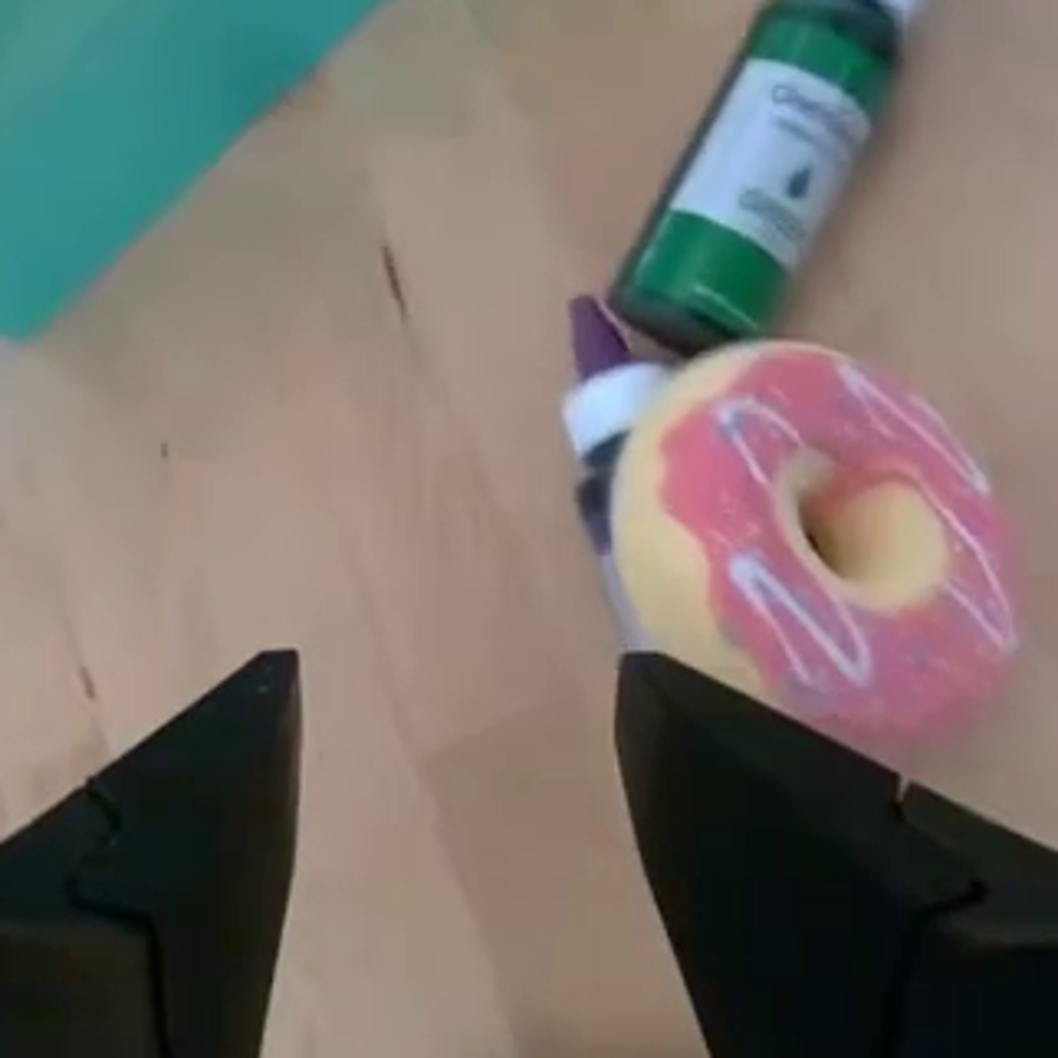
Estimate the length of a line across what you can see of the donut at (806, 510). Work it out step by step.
True size ~ 7.7 cm
Edges: (630, 443), (1016, 633)
Apparent size = sqrt((1016 - 630)**2 + (633 - 443)**2) = 430 px
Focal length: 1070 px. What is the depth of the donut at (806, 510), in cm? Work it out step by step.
Depth = focal length * true size / apparent size = 1070 * 7.7 / 430 = 19.2 cm
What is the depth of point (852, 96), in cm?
22.9
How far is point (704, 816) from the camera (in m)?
0.085
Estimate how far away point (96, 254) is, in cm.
34.8
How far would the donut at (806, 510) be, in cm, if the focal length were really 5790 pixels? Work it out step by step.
Depth = focal length * true size / apparent size = 5790 * 7.7 / 430 = 103.7 cm
